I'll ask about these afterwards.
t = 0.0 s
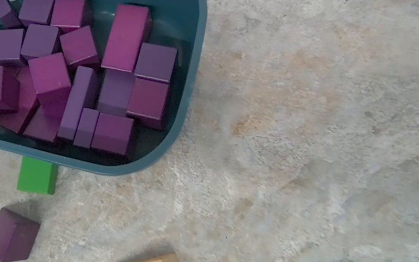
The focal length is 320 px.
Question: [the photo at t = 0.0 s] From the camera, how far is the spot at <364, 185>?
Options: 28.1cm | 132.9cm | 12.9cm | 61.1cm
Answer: 28.1cm

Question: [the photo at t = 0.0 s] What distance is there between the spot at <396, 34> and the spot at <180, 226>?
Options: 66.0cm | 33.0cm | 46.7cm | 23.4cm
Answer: 23.4cm

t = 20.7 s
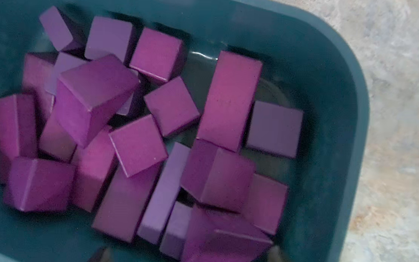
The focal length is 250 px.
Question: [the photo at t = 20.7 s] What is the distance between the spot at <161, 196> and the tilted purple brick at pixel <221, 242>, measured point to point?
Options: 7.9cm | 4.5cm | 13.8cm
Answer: 4.5cm

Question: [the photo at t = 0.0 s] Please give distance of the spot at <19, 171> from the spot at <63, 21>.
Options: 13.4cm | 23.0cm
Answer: 13.4cm

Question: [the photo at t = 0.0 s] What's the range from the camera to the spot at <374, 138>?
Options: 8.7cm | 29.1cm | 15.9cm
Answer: 29.1cm

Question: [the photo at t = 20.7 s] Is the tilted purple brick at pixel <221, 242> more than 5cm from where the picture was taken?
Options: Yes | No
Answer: Yes

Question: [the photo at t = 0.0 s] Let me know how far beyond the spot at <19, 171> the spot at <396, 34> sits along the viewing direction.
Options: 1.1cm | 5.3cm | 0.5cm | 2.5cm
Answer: 5.3cm

